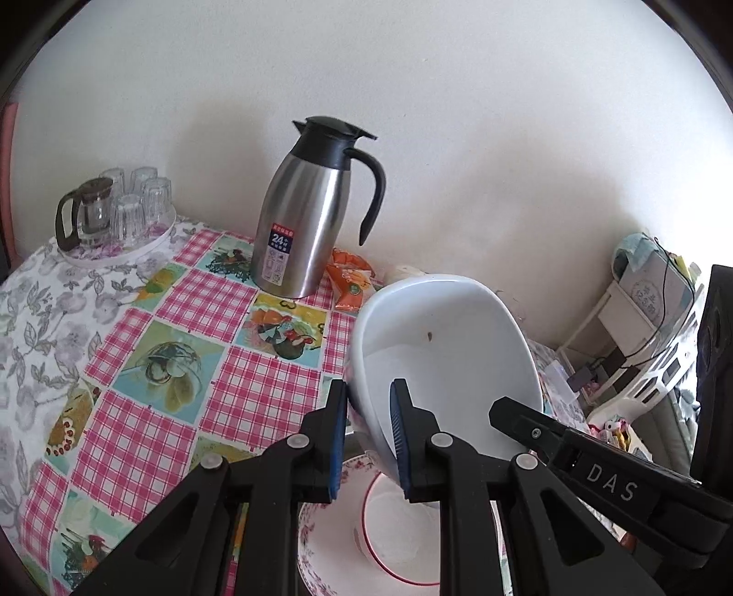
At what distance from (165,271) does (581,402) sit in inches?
37.95

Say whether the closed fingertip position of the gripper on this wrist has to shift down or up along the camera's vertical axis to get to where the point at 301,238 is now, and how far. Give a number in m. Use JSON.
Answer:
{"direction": "up", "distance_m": 0.142}

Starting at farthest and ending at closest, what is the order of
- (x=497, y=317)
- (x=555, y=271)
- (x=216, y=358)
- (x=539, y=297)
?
(x=539, y=297) → (x=555, y=271) → (x=216, y=358) → (x=497, y=317)

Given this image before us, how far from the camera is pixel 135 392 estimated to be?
8.94 inches

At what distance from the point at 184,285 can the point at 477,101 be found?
0.593 meters

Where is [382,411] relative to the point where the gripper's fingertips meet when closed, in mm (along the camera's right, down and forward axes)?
(10, 21, 28)

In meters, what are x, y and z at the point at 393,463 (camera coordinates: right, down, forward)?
(0.010, 0.054, 0.093)

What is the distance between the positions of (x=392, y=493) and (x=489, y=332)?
192 mm

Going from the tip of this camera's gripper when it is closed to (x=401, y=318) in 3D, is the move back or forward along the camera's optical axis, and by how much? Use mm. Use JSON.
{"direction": "forward", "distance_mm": 25}

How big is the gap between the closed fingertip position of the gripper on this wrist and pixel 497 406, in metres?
0.077

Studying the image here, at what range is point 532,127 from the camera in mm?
389

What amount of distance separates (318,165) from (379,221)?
226mm

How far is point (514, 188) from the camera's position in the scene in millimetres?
477

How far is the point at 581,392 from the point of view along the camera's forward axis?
58.9cm

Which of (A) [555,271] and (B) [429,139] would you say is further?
(A) [555,271]

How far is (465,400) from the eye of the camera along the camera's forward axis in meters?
0.168

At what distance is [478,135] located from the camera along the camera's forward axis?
1.366ft

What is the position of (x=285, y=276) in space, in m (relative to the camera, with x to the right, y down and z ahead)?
(-0.122, -0.059, 0.415)

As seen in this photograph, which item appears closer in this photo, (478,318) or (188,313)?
(478,318)

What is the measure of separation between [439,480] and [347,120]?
1.718 feet

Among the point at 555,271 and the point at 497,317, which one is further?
the point at 555,271

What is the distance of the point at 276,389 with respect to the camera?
0.317 meters

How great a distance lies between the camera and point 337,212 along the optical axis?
387mm

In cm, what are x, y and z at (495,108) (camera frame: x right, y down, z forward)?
(24.3, -38.6, 37.8)

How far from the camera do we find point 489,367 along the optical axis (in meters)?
0.162

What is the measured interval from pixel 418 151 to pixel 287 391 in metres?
0.453

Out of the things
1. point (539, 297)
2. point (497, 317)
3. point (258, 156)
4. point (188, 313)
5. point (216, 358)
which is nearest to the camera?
point (497, 317)
